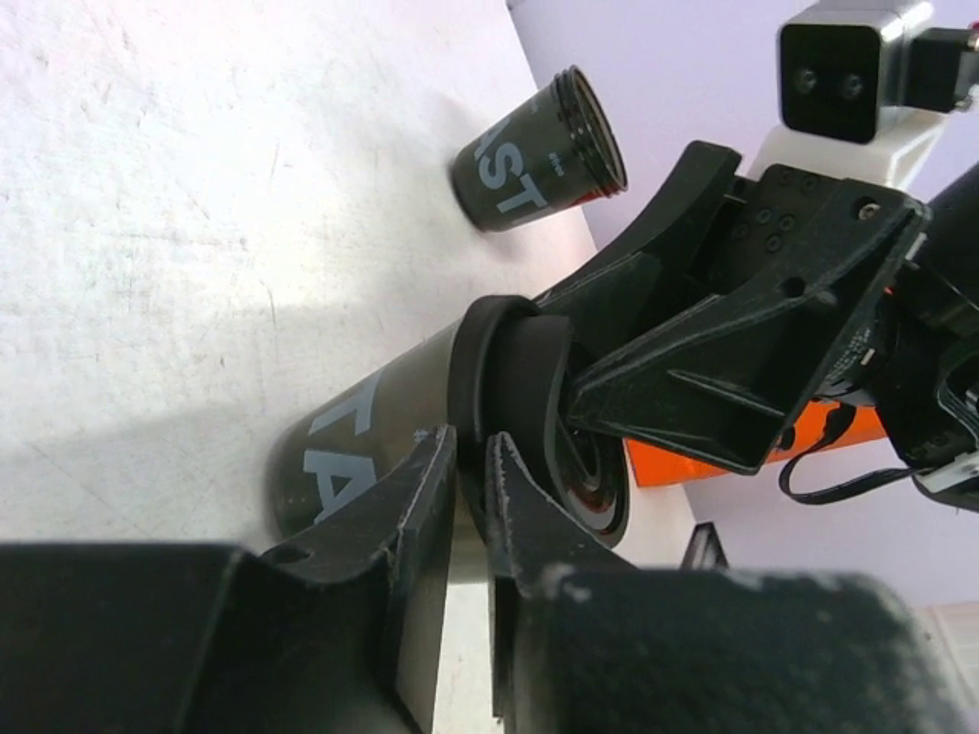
How far is it from the fingertips to the cup in centimeters? A rough figure will do. Reply in plain English. Answer: 28 cm from the fingertips.
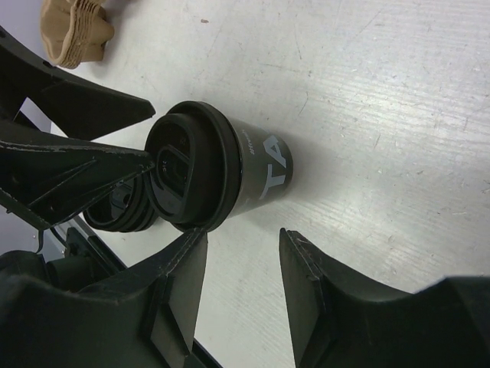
How far is it from the fingertips to the brown cup carrier in centimeters? A rough figure will do. Reply in plain English. Answer: 38 cm from the fingertips.
